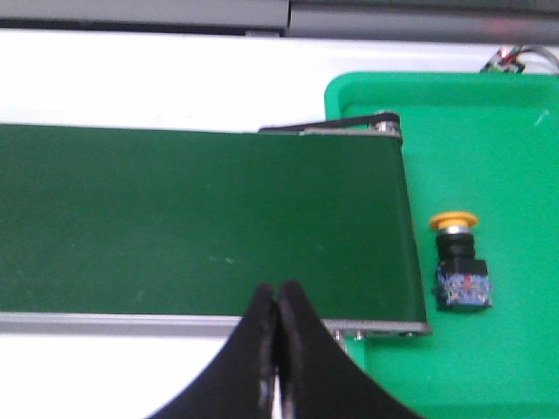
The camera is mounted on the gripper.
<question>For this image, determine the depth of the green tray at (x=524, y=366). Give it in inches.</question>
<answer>12.8in.</answer>
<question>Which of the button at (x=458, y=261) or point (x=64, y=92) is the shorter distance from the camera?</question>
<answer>Going with the button at (x=458, y=261).</answer>
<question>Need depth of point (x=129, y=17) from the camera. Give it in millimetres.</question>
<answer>469mm or so.</answer>
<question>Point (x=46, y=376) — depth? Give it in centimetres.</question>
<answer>Roughly 31.4cm from the viewpoint.</answer>
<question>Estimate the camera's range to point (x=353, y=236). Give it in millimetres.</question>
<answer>Maybe 300mm.</answer>
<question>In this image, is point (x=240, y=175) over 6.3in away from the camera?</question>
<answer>Yes.</answer>
